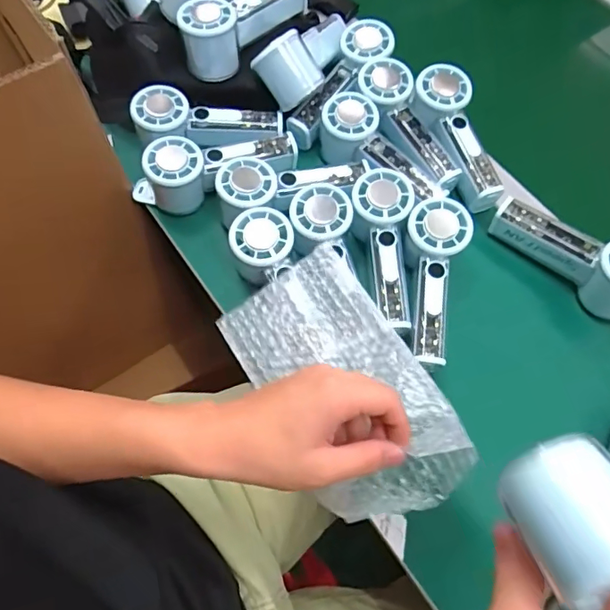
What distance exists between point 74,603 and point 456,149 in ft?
1.627

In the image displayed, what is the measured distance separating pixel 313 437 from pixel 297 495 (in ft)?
0.698

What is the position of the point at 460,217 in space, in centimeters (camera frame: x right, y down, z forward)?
(14.2, -8.0, 45.9)

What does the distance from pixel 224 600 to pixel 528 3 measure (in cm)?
92.1

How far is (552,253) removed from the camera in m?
0.478

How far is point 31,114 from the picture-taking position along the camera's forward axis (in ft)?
1.303

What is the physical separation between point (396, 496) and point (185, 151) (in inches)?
14.44

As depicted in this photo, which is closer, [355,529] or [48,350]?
[48,350]

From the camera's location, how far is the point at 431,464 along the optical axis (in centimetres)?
36.1

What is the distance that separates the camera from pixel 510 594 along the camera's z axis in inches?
9.64

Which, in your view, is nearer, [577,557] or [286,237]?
[577,557]

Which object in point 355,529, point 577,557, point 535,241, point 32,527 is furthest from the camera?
point 355,529

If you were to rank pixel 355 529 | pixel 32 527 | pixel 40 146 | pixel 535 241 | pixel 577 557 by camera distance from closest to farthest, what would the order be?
1. pixel 577 557
2. pixel 32 527
3. pixel 40 146
4. pixel 535 241
5. pixel 355 529

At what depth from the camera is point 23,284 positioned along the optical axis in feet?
1.695

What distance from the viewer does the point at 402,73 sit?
52.8 centimetres

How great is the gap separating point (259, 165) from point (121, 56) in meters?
0.229

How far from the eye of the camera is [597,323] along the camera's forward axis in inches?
19.27

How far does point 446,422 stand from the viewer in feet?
1.159

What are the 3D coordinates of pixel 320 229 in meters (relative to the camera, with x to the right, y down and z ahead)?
(0.014, -0.068, 0.458)

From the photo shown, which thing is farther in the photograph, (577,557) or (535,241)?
(535,241)

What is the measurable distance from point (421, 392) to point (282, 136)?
0.308 metres

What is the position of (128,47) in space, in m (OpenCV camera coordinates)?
(-0.188, -0.274, 0.535)

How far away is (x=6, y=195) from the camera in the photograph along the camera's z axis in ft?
1.476
